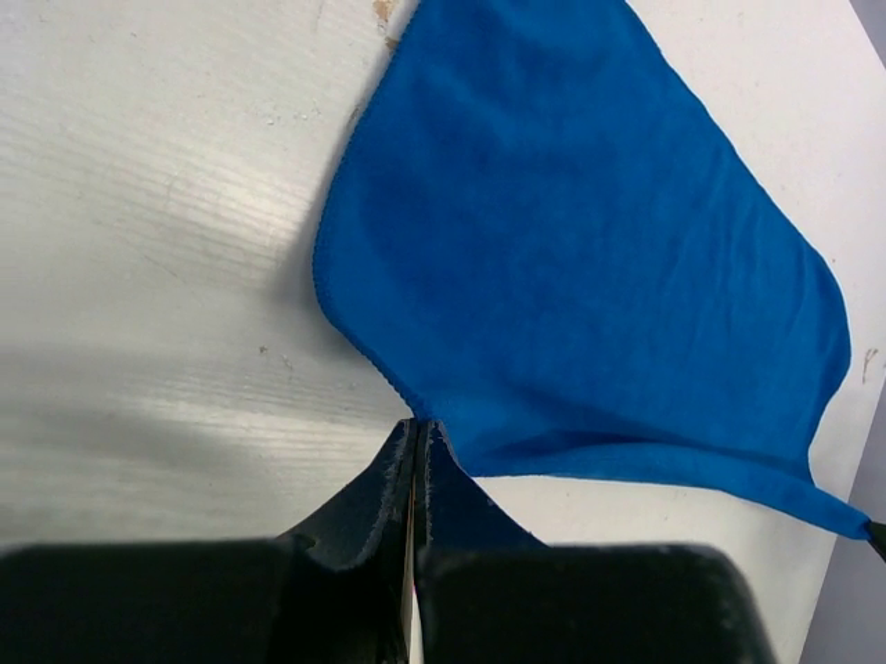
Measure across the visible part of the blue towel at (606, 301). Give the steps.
Physical size ≈ 26.1 cm
Edge pixels: (578, 476), (650, 37)
Size in pixels = √((650 − 578)² + (476 − 37)²) = 445 px
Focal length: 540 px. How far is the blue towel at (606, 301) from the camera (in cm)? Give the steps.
Depth = focal length × physical size / size in pixels = 540 × 26.1 / 445 = 31.7 cm
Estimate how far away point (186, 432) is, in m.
0.198
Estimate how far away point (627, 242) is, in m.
0.326
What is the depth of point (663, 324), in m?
0.366
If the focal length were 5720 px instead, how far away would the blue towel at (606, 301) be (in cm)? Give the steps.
Depth = focal length × physical size / size in pixels = 5720 × 26.1 / 445 = 335.5 cm
